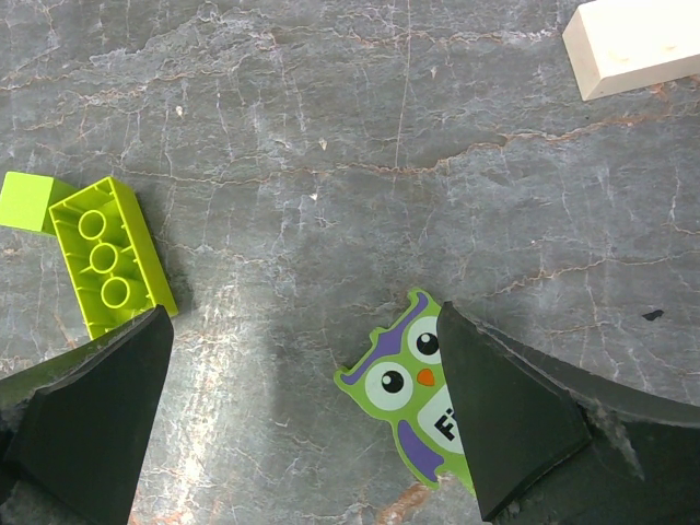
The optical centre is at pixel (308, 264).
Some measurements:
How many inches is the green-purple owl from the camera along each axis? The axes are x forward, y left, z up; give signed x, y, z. (6.8, -1.3, -1.7)
